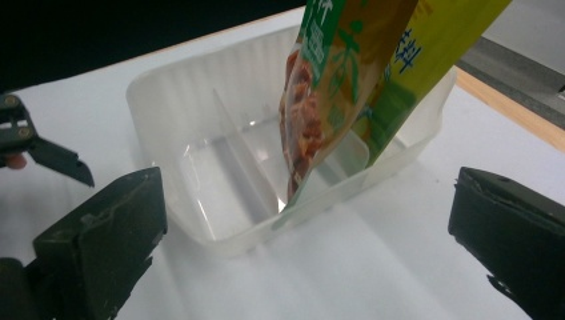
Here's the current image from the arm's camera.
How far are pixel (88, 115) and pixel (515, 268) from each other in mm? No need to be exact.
Just about 395 mm.
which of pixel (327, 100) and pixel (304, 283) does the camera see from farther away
Pixel (304, 283).
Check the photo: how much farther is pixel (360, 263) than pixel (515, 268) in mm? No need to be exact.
160 mm behind.
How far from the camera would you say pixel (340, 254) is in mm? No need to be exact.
231 mm.
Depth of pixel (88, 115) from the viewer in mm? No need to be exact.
It's 335 mm away.
